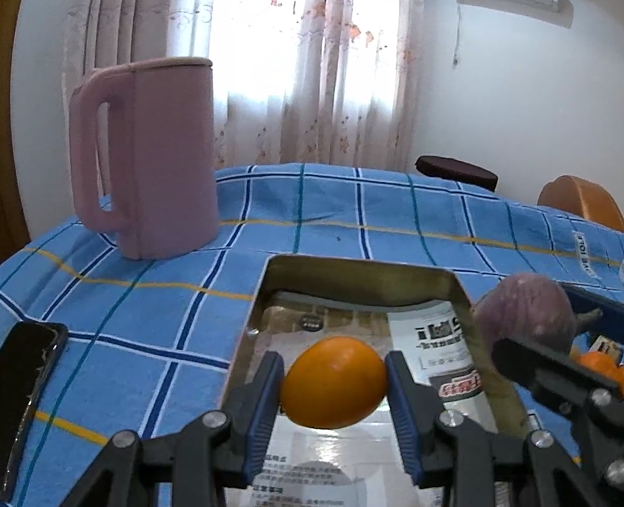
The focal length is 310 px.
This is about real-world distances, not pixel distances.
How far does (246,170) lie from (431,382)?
371 millimetres

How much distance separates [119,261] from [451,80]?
2.637 metres

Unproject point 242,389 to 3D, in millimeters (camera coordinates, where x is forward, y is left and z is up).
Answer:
(90, 23, -42)

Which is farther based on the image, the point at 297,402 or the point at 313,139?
the point at 313,139

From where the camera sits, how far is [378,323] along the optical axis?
236mm

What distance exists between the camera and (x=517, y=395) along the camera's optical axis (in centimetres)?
12.7

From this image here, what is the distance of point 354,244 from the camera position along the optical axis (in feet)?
1.192

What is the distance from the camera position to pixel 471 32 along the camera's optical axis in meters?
1.795

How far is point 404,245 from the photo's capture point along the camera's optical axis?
1.191 feet

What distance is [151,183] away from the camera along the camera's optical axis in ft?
0.923

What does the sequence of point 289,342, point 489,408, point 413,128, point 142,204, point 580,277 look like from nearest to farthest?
point 489,408
point 289,342
point 142,204
point 580,277
point 413,128

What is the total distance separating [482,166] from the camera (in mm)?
2194

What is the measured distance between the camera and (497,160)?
2098 millimetres

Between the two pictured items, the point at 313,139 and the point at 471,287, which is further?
the point at 313,139

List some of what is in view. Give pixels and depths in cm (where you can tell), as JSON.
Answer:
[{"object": "phone", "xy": [11, 407]}, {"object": "blue checked tablecloth", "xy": [138, 320], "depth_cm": 22.0}, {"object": "pink jug", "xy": [154, 157], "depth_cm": 27.3}, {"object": "shallow tin tray", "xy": [363, 272], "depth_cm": 24.1}]

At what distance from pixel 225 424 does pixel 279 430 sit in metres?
0.096

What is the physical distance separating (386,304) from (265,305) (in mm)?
99

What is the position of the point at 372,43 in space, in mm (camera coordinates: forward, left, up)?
(1591, -348, 1317)
